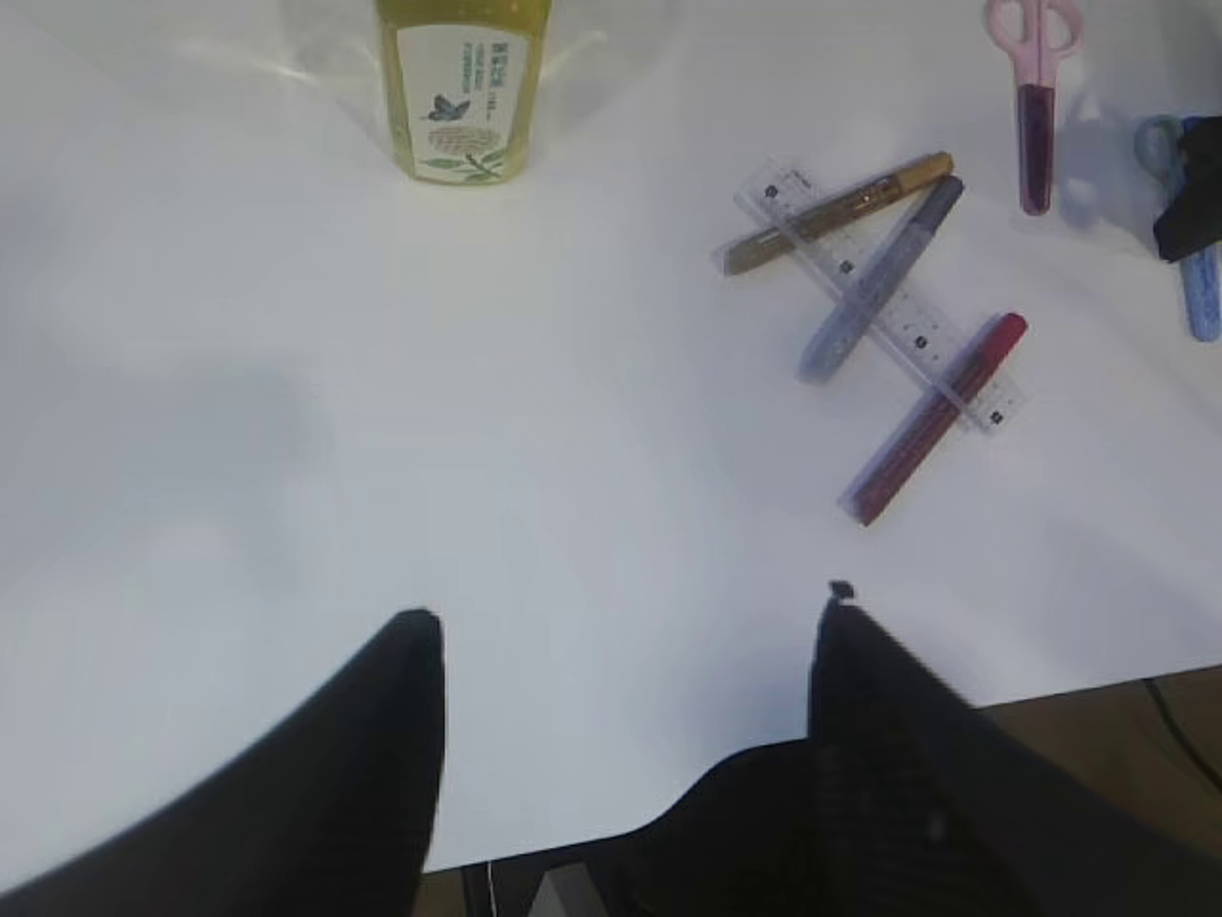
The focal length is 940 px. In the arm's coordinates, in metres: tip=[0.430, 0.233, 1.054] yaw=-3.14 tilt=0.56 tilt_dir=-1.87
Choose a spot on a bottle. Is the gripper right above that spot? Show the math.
Bottle: pixel (461, 58)
Going straight down, the gripper lands at: (493, 610)
Gap right in the image ≈ -0.024 m
Gap up in the image ≈ 0.186 m
Image right, in the arm's axes = (cos(yaw), sin(yaw)) = (cos(-3.14), sin(-3.14)) = (-1.000, -0.002)
Image up, in the arm's axes = (-sin(yaw), cos(yaw)) = (0.002, -1.000)
Move = gap right × image right + gap up × image up = -0.024 × (-1.000, -0.002) + 0.186 × (0.002, -1.000) = (0.024, -0.186) m
Target = tip + move = (0.430, 0.233) + (0.024, -0.186) = (0.454, 0.047) m
Length of the move = √(0.024² + (-0.186)²) = 0.188 m
Lined up (within 0.02 m)? 0.188 ≥ 0.02, so no
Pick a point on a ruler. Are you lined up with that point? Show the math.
Ruler: pixel (913, 333)
Going straight down, the gripper lands at: (493, 610)
Gap right in the image ≈ 0.194 m
Gap up in the image ≈ 0.132 m
Image right, in the arm's axes = (cos(yaw), sin(yaw)) = (cos(-3.14), sin(-3.14)) = (-1.000, -0.002)
Image up, in the arm's axes = (-sin(yaw), cos(yaw)) = (0.002, -1.000)
Move = gap right × image right + gap up × image up = 0.194 × (-1.000, -0.002) + 0.132 × (0.002, -1.000) = (-0.194, -0.132) m
Target = tip + move = (0.430, 0.233) + (-0.194, -0.132) = (0.236, 0.101) m
Length of the move = √((-0.194)² + (-0.132)²) = 0.235 m
Lined up (within 0.02 m)? 0.235 ≥ 0.02, so no
